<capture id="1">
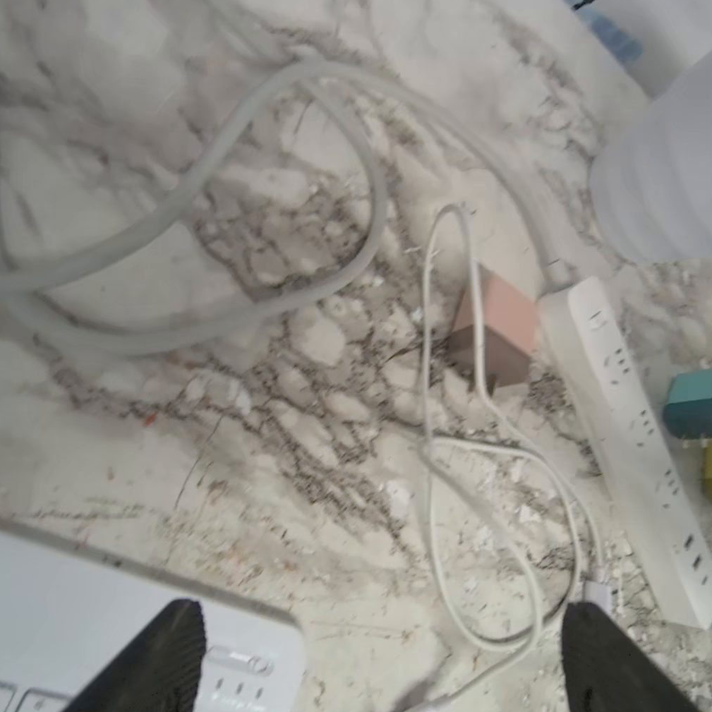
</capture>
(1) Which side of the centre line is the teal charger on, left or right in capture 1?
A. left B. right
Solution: B
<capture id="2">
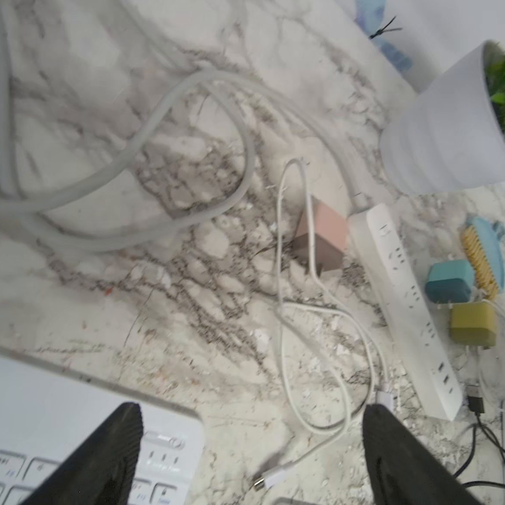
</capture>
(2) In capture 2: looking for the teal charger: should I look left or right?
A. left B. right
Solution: B
